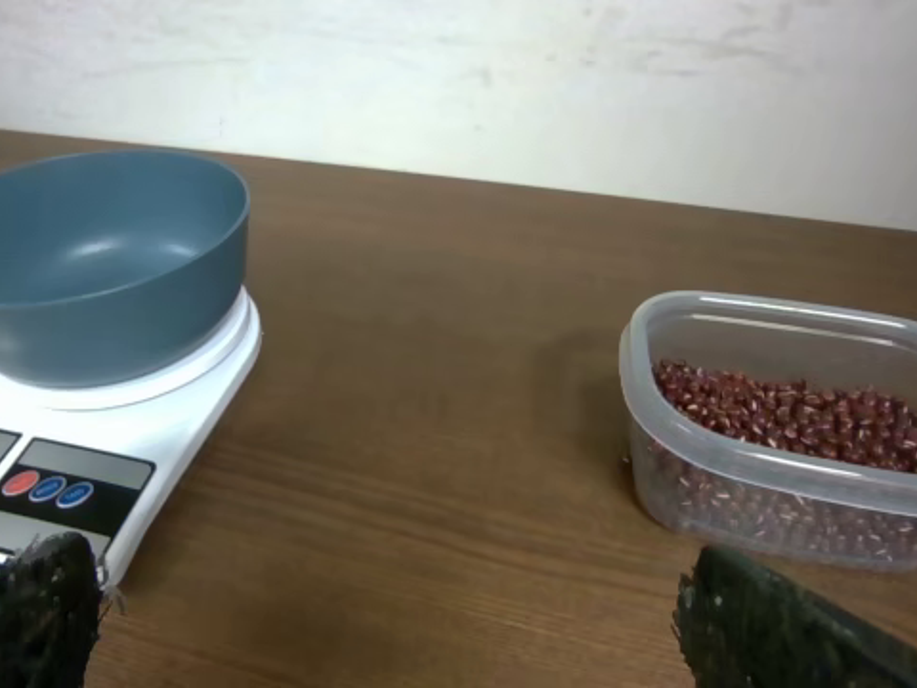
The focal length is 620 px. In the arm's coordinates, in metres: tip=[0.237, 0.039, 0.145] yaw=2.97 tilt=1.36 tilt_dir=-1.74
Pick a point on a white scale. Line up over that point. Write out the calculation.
White scale: at (6, 461)
Spot straight below the gripper: below the picture
Offset right in the picture: about -0.184 m
Offset up in the picture: about 0.143 m
Picture right, in the arm's axes = (cos(yaw), sin(yaw)) = (cos(2.97), sin(2.97)) = (-0.985, 0.171)
Picture up, in the arm's axes = (-sin(yaw), cos(yaw)) = (-0.171, -0.985)
Move = offset right * picture right + offset up * picture up = -0.184 * (-0.985, 0.171) + 0.143 * (-0.171, -0.985) = (0.157, -0.172) m
Target = tip + move = (0.237, 0.039) + (0.157, -0.172) = (0.394, -0.133) m
Length of the move = sqrt(0.157^2 + (-0.172)^2) = 0.233 m
Lined up before the move (within 0.02 m)? 0.233 >= 0.02, so no
